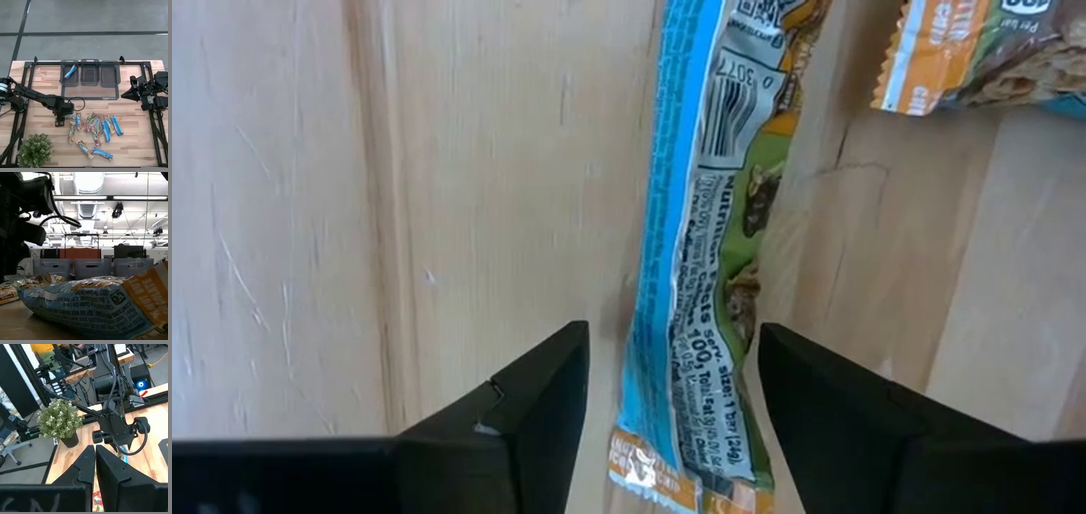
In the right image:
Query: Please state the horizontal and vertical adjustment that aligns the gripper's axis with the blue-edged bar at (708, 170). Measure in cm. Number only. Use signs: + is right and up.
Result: (+0.3, +4.3)
